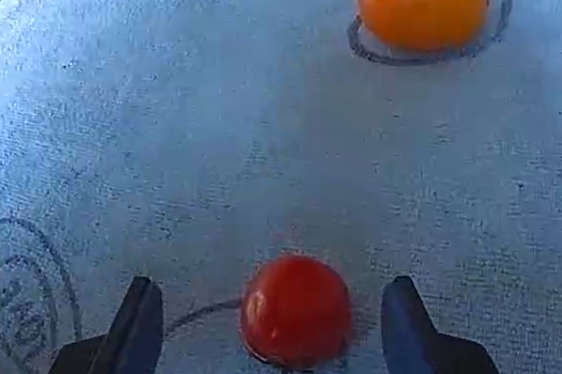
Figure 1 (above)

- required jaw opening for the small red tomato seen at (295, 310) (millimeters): 27
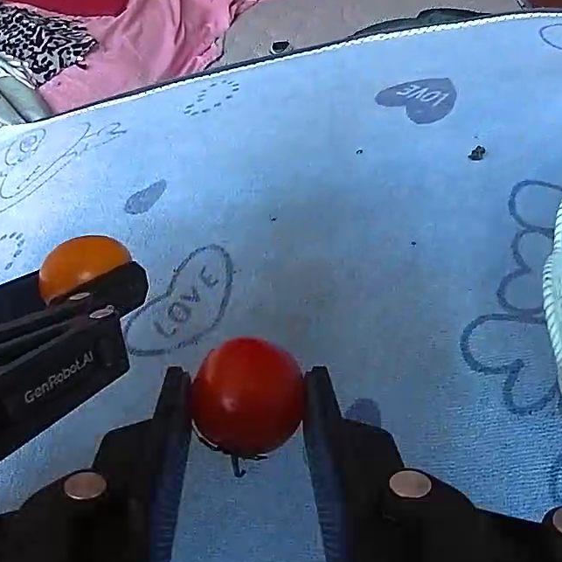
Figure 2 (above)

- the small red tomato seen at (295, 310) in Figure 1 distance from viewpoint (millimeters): 128
